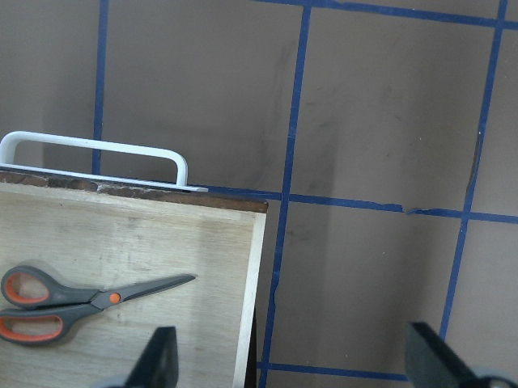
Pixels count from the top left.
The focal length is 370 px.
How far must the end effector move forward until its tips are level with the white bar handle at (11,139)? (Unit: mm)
182 millimeters.
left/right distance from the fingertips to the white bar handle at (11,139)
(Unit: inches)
Left: 9.2 inches.
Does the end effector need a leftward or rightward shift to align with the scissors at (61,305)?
Left.
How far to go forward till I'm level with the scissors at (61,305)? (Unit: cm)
20.5 centimeters.
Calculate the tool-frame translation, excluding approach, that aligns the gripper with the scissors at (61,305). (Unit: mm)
Left: 210 millimeters, down: 71 millimeters.
